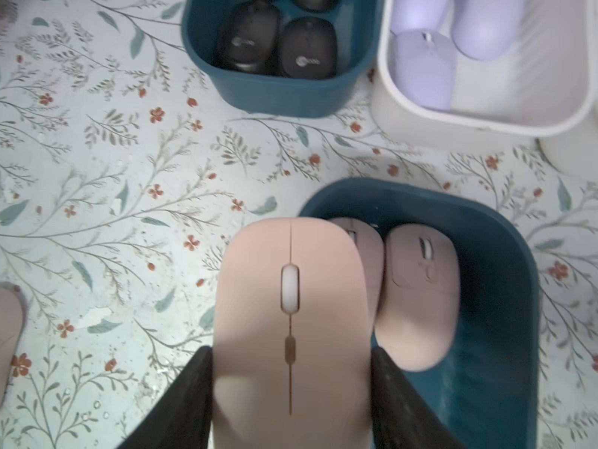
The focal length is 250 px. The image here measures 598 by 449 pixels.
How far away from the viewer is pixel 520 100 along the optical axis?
0.821 feet

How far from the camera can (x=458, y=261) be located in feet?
0.768

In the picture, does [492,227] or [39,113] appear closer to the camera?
[492,227]

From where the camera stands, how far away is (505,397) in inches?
6.97

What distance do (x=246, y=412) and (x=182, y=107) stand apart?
0.277 metres

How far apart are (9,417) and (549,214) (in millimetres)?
519

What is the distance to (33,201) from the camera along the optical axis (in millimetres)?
247

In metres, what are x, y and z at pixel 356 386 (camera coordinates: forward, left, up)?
(0.085, -0.019, -0.050)

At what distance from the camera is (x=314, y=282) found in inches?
3.58

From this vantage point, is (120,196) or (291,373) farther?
(120,196)

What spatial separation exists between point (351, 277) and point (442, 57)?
0.242m

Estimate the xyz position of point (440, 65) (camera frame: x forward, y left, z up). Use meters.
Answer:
(0.231, -0.128, 0.135)

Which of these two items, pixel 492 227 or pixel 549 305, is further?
pixel 549 305

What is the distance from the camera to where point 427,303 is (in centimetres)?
19.7

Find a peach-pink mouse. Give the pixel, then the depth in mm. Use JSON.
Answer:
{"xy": [291, 311], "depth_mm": 88}

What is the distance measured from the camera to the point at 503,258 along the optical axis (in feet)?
0.628

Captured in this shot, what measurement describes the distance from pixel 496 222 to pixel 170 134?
0.982 ft

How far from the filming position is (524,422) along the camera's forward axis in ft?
0.526
